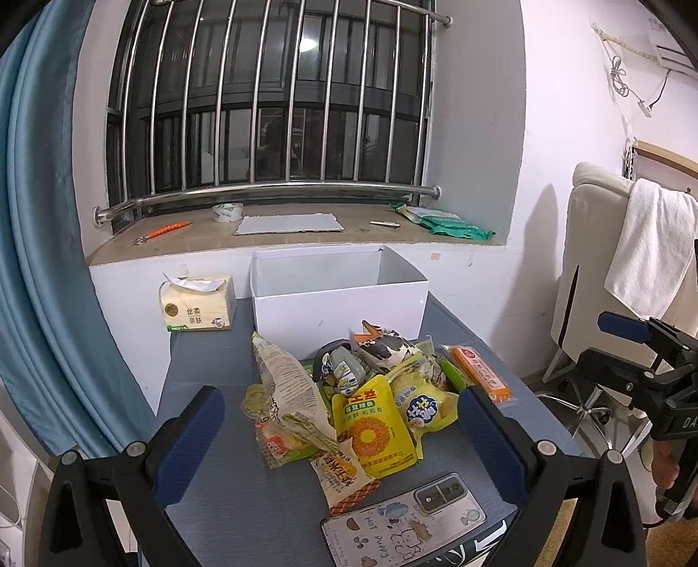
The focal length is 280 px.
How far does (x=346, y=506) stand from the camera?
207 millimetres

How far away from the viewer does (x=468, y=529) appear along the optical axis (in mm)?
181

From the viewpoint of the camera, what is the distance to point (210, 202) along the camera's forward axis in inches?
38.28

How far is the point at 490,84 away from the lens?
695 mm

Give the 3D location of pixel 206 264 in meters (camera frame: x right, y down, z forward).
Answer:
(-0.301, -0.045, 0.547)

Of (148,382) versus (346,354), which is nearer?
(346,354)

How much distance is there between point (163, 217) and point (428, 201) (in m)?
1.080

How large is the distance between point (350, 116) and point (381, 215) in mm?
414

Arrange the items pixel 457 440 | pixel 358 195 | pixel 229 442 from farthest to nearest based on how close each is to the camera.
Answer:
pixel 358 195 → pixel 457 440 → pixel 229 442

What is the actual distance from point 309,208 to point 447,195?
21.34 inches

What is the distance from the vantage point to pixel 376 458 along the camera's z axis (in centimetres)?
24.8

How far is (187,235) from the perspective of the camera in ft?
2.117

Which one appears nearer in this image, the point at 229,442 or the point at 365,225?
the point at 229,442

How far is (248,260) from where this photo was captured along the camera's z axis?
0.573 metres

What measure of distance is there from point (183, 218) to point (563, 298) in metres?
1.278

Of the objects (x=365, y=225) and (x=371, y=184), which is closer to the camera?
(x=365, y=225)

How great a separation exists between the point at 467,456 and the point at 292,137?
103.8 centimetres

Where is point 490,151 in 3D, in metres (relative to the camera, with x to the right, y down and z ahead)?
(0.466, -0.447, 0.782)

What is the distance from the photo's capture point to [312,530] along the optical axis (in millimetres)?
189

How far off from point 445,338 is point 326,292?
0.866 feet

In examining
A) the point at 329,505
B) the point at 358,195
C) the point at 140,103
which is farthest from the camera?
the point at 358,195

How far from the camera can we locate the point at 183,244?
22.65 inches

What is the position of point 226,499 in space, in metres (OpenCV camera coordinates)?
(-0.125, 0.218, 0.206)
